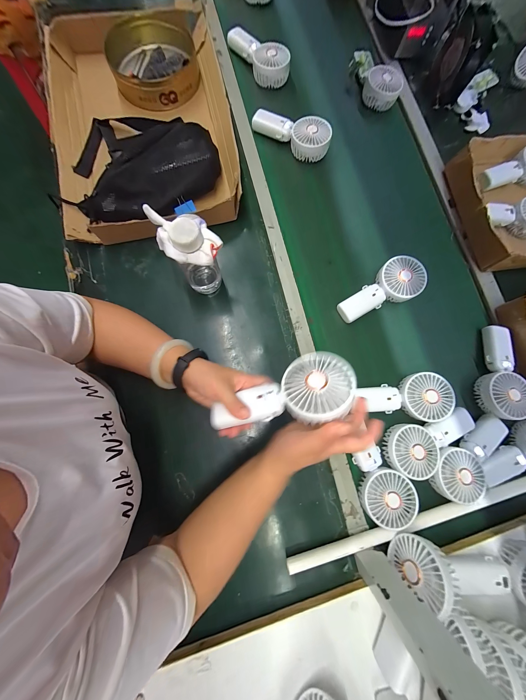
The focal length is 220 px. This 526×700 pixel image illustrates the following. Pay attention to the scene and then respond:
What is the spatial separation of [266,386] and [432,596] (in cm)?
35.2

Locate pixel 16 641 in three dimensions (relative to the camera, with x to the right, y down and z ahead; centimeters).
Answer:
(-15.8, 18.7, 14.2)

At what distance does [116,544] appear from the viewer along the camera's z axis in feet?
0.734

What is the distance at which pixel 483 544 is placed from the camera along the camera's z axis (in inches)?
14.59

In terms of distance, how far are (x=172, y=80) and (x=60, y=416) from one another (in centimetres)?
67.6

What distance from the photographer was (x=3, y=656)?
135 millimetres

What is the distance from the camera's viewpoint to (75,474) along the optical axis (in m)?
0.209

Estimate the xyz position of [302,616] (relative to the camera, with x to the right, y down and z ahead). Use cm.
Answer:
(6.0, 40.5, 33.5)

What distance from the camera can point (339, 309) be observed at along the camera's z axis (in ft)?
1.479

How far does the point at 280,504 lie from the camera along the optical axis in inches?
14.96

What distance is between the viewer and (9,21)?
0.670m

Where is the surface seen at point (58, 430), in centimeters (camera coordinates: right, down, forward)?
(-19.4, 7.6, 20.9)

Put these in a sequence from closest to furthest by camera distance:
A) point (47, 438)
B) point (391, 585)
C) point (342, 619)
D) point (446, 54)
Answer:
point (47, 438)
point (391, 585)
point (342, 619)
point (446, 54)

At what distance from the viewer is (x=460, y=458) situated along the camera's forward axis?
38.6 cm

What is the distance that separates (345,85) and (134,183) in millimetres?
616

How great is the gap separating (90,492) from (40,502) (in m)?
0.037

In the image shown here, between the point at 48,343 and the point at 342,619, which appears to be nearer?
the point at 48,343

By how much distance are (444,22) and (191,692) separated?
55.28 inches

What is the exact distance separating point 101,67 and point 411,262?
2.678 ft

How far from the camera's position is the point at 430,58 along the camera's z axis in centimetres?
59.1

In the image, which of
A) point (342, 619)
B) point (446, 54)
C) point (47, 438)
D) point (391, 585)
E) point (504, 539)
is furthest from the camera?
point (446, 54)

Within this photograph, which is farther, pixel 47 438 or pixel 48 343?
pixel 48 343

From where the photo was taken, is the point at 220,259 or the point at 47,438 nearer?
the point at 47,438
